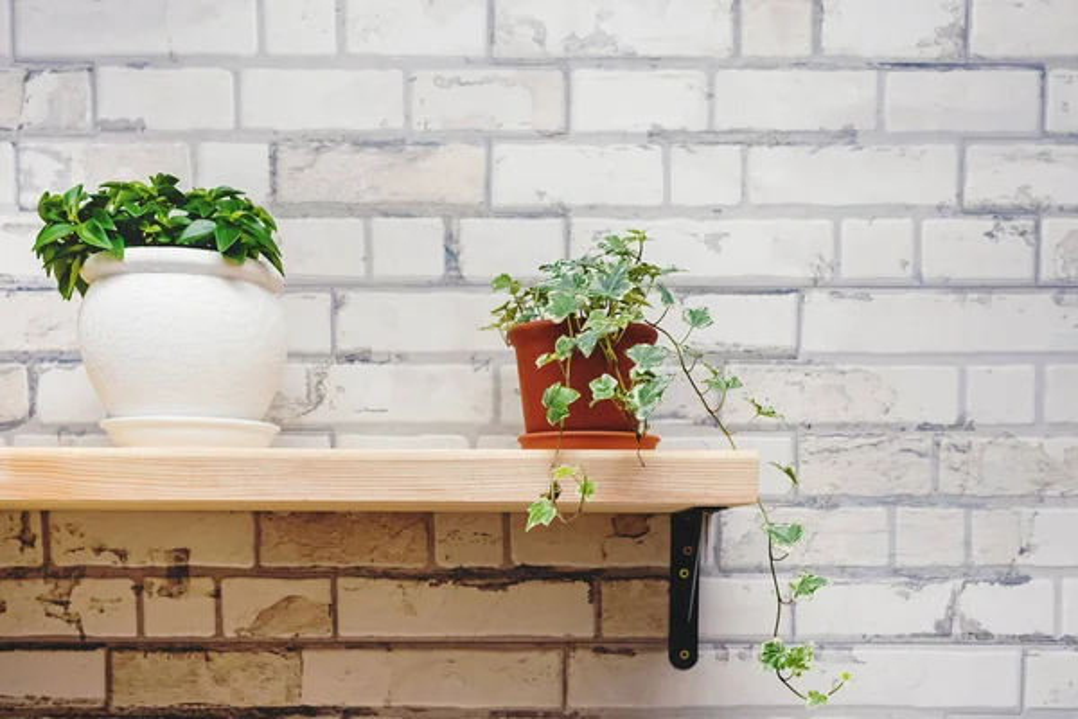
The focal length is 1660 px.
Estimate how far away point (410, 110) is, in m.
1.70
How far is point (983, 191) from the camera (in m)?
1.71
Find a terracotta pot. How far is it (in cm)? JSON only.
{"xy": [579, 380], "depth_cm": 147.2}
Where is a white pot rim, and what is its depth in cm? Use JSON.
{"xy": [182, 266], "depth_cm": 148.7}
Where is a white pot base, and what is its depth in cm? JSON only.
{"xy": [187, 432], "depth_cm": 147.3}
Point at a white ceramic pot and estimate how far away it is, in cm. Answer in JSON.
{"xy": [182, 338], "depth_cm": 147.1}
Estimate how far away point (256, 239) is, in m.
1.51
